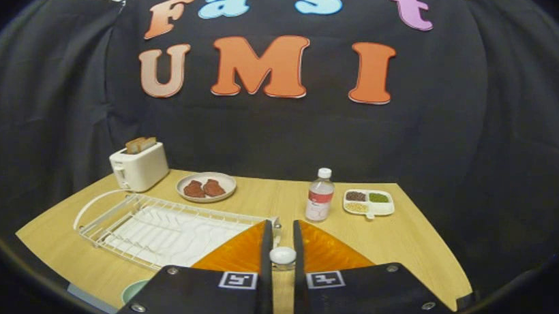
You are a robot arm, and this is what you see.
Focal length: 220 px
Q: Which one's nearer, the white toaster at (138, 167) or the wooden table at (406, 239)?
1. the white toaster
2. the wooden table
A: 2
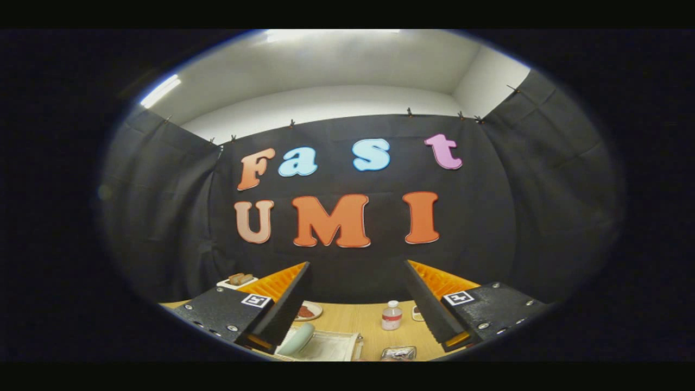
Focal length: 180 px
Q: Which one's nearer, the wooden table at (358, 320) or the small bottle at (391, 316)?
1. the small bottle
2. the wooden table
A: 1
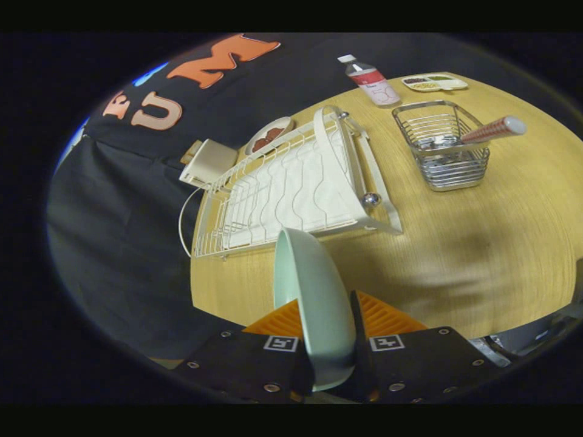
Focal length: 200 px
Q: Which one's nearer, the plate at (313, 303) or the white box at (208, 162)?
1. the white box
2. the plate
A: 2
